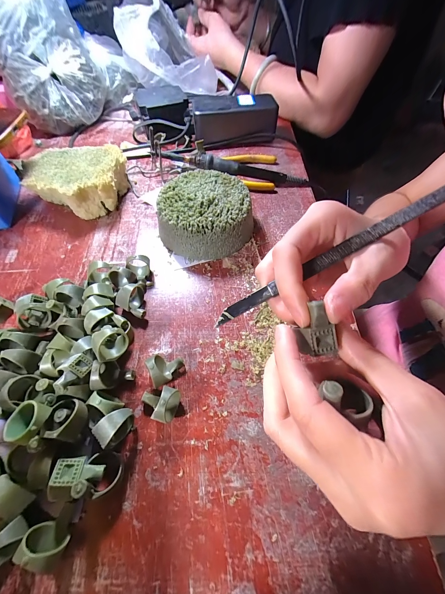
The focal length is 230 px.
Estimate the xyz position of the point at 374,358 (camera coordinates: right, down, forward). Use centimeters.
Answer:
(7.6, 3.1, 11.8)

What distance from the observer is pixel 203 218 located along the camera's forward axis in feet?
0.766

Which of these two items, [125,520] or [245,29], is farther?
[245,29]

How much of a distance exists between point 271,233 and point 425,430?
23.0 cm

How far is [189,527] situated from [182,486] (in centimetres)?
2.1

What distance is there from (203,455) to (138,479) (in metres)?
0.046

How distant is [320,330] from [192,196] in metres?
0.197

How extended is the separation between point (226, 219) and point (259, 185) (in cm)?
12.4

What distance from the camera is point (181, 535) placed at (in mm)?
145

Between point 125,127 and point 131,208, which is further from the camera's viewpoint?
point 125,127

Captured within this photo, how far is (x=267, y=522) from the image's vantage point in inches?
5.82

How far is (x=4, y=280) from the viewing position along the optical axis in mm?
250

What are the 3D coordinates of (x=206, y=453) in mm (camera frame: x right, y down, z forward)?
(-11, 112, 168)

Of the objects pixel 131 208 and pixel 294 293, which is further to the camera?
pixel 131 208

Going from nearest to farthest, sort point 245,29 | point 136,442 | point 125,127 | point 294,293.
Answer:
point 294,293, point 136,442, point 125,127, point 245,29

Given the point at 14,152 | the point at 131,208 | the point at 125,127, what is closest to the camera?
the point at 131,208

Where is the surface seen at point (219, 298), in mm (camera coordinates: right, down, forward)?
(-3, 1, 237)

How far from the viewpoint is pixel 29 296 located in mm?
211

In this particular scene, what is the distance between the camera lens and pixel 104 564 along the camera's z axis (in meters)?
0.140

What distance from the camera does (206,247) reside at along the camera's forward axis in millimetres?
248

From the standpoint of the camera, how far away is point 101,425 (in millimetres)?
159

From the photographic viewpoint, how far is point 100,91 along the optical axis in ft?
1.316

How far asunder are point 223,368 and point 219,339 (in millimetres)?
26
